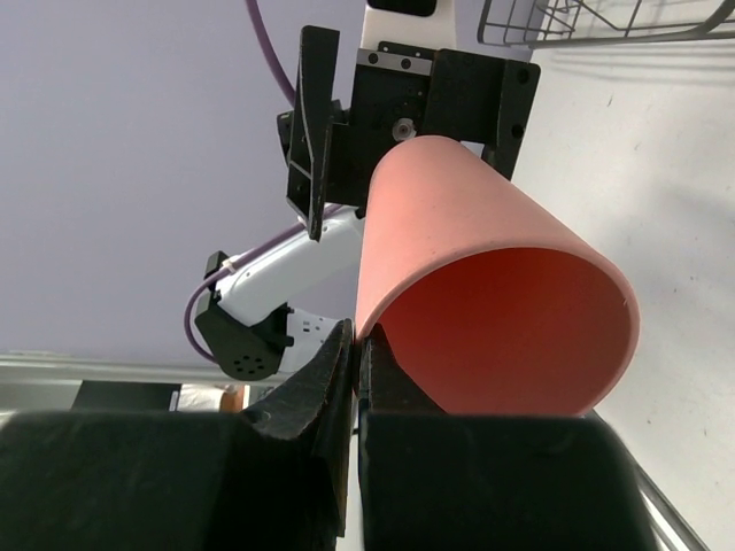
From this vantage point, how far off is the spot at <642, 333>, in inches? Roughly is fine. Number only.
18

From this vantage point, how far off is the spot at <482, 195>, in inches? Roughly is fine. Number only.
5

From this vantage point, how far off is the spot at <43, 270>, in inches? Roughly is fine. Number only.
30

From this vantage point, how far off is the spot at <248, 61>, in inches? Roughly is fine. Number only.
26

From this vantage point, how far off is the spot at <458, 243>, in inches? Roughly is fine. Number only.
4

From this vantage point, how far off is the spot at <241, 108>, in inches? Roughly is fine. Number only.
27

